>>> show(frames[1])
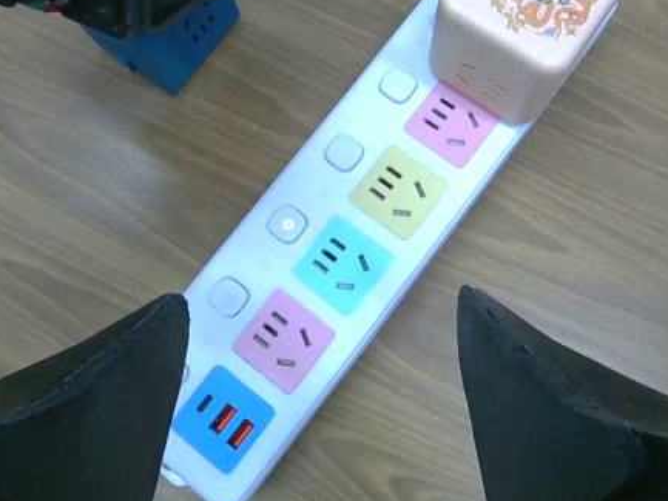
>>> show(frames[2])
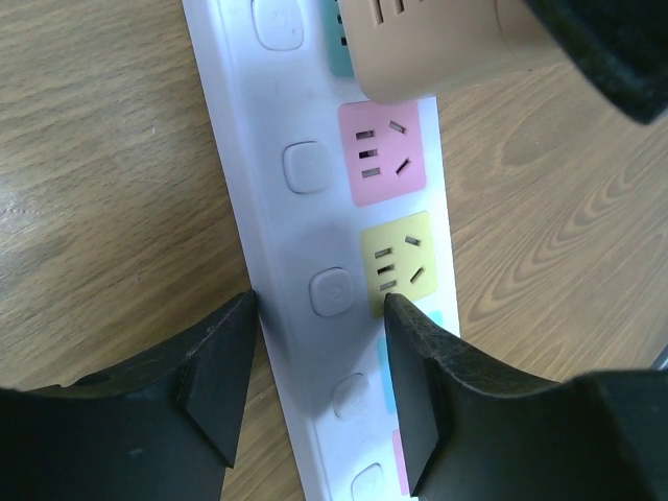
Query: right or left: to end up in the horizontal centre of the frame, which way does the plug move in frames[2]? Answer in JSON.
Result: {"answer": "left"}
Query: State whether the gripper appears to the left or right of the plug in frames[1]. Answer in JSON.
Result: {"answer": "left"}
